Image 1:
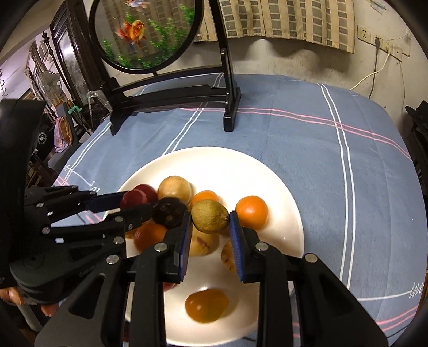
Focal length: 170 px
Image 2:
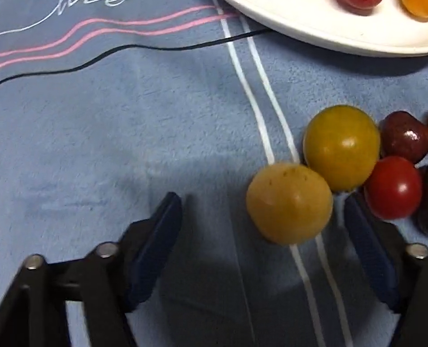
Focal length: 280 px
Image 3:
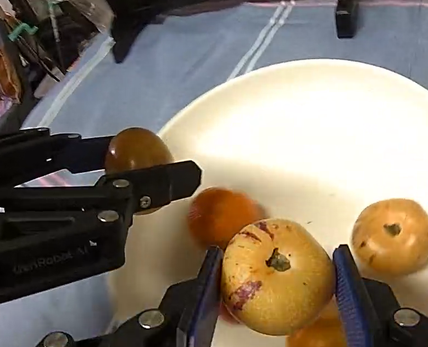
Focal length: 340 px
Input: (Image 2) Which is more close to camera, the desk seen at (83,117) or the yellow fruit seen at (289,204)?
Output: The yellow fruit.
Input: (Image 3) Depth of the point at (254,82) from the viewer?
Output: About 0.267 meters.
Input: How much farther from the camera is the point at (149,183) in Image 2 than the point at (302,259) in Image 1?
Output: 0.080 meters.
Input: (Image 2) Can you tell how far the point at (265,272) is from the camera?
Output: About 0.125 meters.
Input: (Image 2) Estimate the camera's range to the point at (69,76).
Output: About 0.166 meters.
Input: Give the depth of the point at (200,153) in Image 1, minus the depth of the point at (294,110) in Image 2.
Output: 0.086 meters.
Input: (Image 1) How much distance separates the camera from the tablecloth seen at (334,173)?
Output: About 0.189 meters.
